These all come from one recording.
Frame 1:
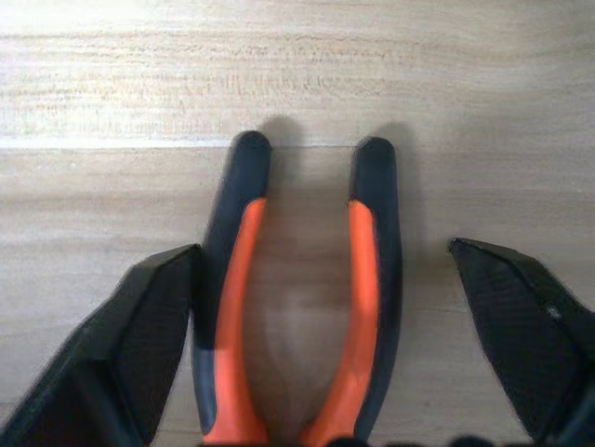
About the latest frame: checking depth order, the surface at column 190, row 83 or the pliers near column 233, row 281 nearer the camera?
The pliers near column 233, row 281
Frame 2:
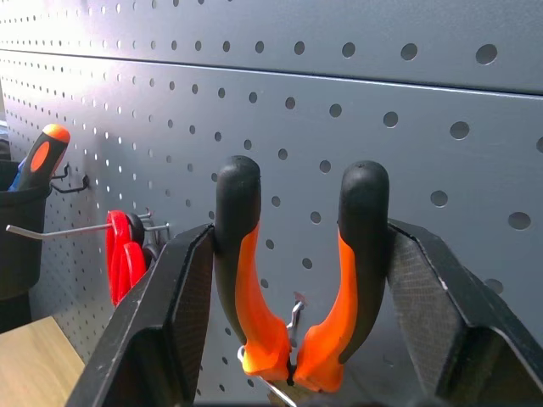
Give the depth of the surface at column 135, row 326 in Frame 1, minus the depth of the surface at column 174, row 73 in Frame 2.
-14.1cm
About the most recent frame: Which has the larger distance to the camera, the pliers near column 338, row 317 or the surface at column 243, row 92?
The surface at column 243, row 92
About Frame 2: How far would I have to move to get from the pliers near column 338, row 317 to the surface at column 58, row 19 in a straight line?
38.5cm
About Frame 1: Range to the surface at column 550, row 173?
11.2cm
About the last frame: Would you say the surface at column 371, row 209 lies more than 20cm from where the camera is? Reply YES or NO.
NO
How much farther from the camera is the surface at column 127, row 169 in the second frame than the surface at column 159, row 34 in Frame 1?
15.4cm
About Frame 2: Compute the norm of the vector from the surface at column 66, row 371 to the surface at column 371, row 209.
50.4cm
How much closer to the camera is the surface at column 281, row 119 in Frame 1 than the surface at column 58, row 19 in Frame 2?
21.2cm
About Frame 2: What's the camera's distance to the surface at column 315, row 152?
14.7cm
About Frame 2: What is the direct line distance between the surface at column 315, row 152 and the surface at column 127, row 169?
17.8cm
